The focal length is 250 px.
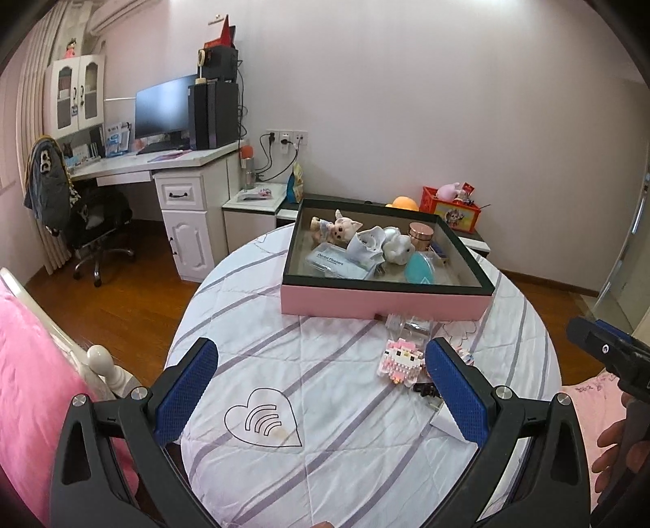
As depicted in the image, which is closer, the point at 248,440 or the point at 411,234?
the point at 248,440

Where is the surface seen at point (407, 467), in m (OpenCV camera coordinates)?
(0.076, 0.173, 0.155)

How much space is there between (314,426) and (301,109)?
1.482m

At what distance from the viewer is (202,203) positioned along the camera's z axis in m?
1.056

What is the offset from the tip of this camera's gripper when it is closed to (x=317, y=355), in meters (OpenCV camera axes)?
(-0.002, 0.060, 0.125)

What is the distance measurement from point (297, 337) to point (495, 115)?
167.6cm

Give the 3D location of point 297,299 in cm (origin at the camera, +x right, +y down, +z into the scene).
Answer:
(-2.4, 3.8, 28.8)

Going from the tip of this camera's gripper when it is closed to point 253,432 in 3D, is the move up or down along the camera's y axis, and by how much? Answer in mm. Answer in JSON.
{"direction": "down", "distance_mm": 109}

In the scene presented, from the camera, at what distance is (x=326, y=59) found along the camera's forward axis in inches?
40.80

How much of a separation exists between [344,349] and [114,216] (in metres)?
1.771

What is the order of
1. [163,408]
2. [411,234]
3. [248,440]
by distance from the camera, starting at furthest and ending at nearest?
[411,234] → [248,440] → [163,408]

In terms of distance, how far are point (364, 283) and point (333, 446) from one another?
17.3 centimetres

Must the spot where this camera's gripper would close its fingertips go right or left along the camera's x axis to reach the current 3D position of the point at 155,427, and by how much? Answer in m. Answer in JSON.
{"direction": "left", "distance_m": 0.049}

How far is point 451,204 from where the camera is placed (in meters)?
1.216

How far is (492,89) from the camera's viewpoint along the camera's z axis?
939 millimetres

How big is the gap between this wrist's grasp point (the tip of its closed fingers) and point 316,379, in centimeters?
12.6

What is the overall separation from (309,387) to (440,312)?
7.56 inches

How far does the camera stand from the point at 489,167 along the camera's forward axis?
1234 mm

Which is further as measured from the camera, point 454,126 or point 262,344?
point 454,126

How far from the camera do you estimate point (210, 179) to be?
3.486 ft

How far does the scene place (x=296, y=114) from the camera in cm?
125.3

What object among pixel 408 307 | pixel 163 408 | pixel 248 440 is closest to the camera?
pixel 163 408

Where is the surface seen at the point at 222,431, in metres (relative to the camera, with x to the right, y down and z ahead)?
(-0.085, 0.145, 0.174)

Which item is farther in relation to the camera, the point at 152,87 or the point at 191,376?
the point at 152,87

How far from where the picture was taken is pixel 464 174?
4.272 feet

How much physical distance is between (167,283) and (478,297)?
1.552m

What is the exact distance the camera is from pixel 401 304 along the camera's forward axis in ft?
0.946
